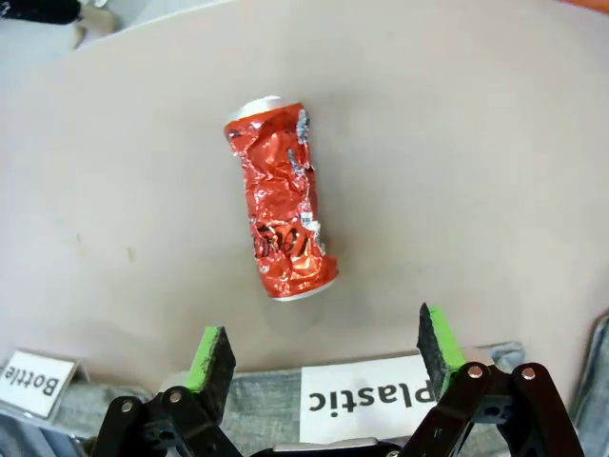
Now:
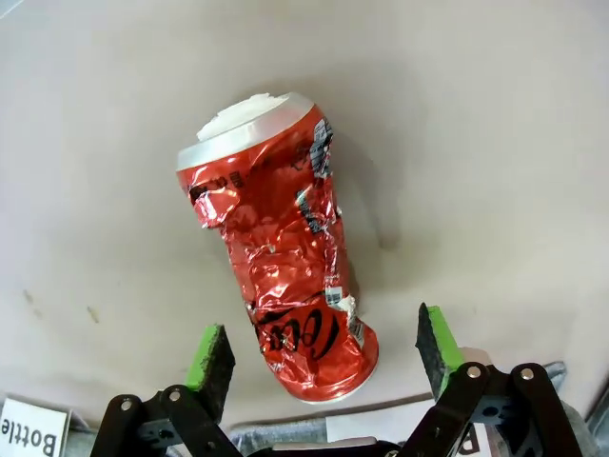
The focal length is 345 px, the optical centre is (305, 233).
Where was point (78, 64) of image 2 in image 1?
[164, 76]
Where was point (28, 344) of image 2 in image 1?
[61, 286]
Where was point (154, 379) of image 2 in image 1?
[165, 319]
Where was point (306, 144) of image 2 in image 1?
[294, 121]
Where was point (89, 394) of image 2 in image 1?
[103, 340]
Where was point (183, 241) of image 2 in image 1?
[213, 195]
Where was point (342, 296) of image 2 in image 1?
[311, 219]
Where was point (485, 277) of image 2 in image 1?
[424, 241]
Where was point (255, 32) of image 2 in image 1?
[273, 70]
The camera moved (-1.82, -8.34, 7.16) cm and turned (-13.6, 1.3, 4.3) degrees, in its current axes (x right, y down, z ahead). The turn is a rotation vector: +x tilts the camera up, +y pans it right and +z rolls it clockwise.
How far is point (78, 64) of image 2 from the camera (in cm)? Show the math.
In image 1: (164, 76)
Lens distortion: too large to triangulate
Depth: about 12.1 cm
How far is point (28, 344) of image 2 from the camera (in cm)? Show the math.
In image 1: (61, 286)
Lens distortion: too large to triangulate
Depth: about 19.9 cm
